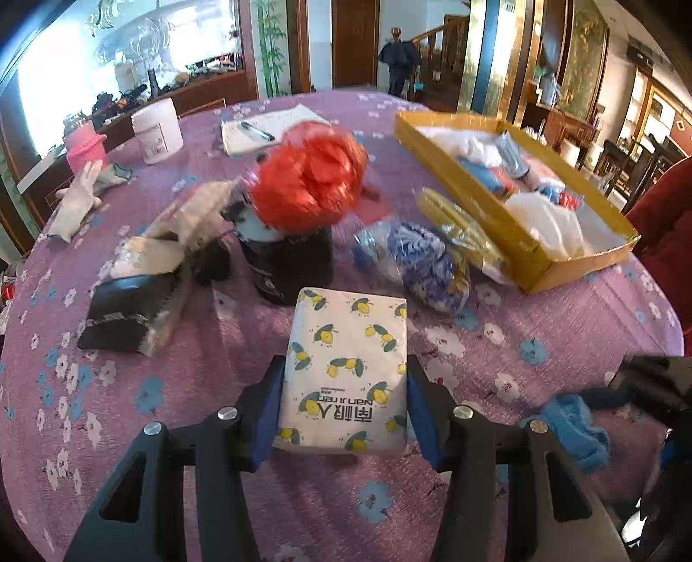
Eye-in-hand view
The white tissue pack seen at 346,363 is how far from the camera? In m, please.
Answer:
roughly 0.106 meters
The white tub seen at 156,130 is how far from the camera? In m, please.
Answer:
roughly 0.302 meters
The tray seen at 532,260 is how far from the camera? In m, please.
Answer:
roughly 0.157 meters
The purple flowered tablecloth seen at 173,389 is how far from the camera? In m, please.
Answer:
roughly 0.132 meters
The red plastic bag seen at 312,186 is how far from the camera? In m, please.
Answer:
roughly 0.113 meters
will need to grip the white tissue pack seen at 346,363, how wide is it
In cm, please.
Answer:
roughly 5.0 centimeters
